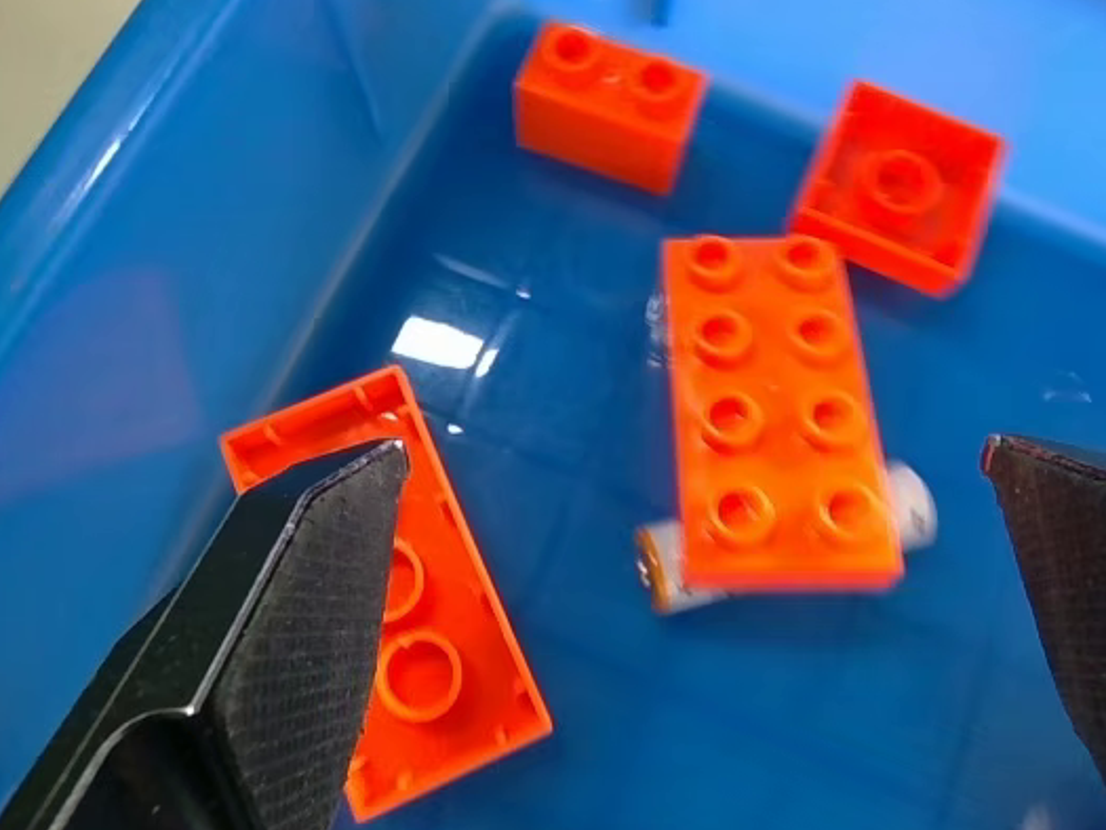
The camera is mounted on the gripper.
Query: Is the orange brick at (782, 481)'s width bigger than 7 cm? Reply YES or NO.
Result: NO
